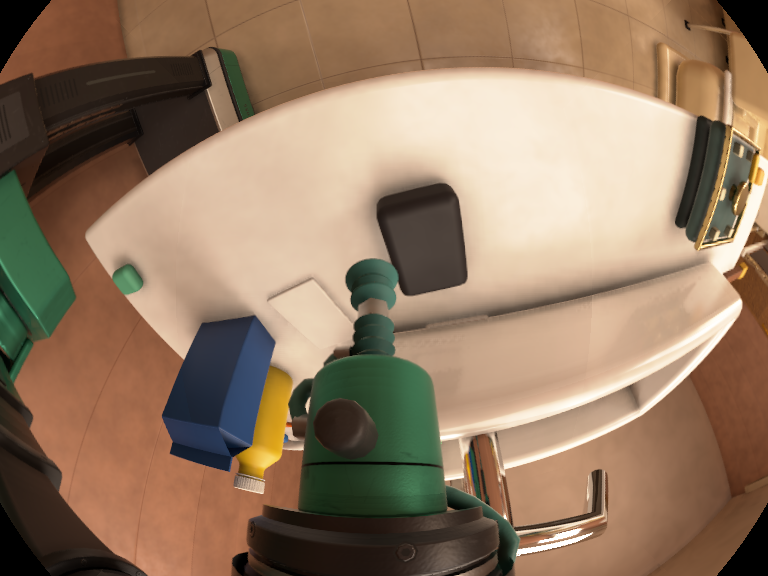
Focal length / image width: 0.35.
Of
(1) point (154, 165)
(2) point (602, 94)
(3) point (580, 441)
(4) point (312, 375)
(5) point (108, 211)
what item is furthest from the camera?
(1) point (154, 165)

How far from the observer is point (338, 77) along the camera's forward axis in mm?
729

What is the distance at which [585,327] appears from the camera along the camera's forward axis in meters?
0.212

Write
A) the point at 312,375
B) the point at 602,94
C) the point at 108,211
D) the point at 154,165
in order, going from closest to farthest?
the point at 602,94 → the point at 108,211 → the point at 312,375 → the point at 154,165

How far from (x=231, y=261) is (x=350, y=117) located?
0.160 metres

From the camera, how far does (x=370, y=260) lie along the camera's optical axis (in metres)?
0.116

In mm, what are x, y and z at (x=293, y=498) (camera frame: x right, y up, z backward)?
(-637, -1482, -1378)

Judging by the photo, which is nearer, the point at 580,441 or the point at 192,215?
the point at 192,215

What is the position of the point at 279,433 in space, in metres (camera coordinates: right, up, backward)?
(-0.129, -0.179, -0.275)

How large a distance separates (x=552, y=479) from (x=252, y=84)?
341.0 cm

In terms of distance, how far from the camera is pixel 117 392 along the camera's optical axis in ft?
1.736

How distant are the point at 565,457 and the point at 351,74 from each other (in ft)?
10.509

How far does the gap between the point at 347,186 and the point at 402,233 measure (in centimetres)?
5.2

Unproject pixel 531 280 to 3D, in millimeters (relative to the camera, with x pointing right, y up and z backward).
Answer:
(147, 7, -236)

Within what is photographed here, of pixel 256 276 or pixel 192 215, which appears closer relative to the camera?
pixel 192 215

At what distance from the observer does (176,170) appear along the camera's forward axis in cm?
15.0

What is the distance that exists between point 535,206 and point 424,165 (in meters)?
0.098

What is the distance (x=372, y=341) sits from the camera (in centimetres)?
9.0

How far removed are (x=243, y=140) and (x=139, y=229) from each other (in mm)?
156

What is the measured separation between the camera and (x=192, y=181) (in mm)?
159

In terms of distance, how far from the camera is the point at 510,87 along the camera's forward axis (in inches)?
4.88

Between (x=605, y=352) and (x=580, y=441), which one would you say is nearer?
(x=605, y=352)

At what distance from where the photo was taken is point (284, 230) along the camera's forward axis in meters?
0.195
